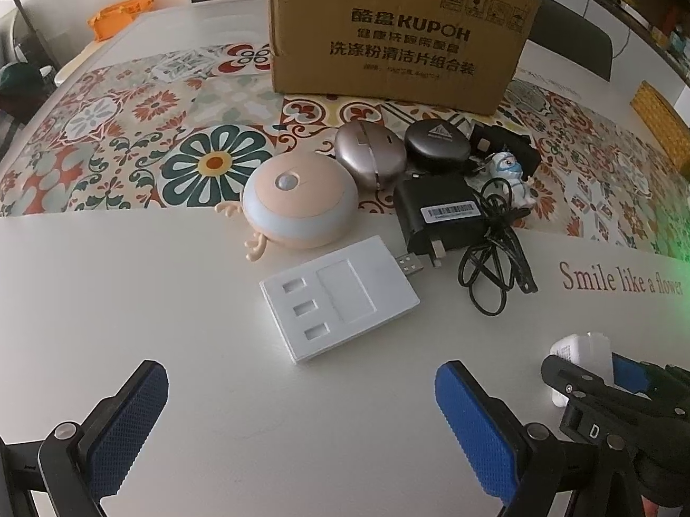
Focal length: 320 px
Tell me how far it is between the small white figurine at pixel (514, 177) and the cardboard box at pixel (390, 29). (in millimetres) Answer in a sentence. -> As the crow flies, the small white figurine at pixel (514, 177) to the cardboard box at pixel (390, 29) is 156 millimetres.
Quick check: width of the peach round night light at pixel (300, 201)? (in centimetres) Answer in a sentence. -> Side to side, the width of the peach round night light at pixel (300, 201) is about 6.7 centimetres.
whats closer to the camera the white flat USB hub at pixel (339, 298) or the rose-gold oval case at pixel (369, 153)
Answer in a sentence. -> The white flat USB hub at pixel (339, 298) and the rose-gold oval case at pixel (369, 153) differ in depth, and the closer of them is the white flat USB hub.
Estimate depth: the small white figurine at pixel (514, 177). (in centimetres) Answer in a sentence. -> Seen from the camera, the small white figurine at pixel (514, 177) lies at a depth of 20.8 centimetres.
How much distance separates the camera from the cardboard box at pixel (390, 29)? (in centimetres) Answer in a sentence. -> The camera is separated from the cardboard box at pixel (390, 29) by 20.3 centimetres.
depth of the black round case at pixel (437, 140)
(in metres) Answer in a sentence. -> In this image, the depth of the black round case at pixel (437, 140) is roughly 0.212 metres.
